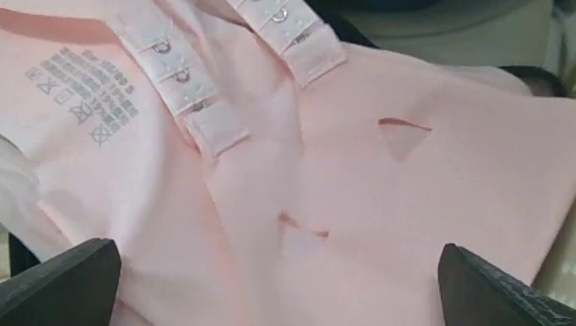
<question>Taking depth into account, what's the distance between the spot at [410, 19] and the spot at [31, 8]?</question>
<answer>About 15.7 cm.</answer>
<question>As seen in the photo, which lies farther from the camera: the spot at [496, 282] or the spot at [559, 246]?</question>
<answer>I'd go with the spot at [559, 246].</answer>
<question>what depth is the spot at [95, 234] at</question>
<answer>Maybe 15.3 cm.</answer>
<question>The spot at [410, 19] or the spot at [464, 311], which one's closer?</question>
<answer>The spot at [464, 311] is nearer the lens.</answer>
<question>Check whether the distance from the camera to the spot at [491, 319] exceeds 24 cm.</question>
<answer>no</answer>
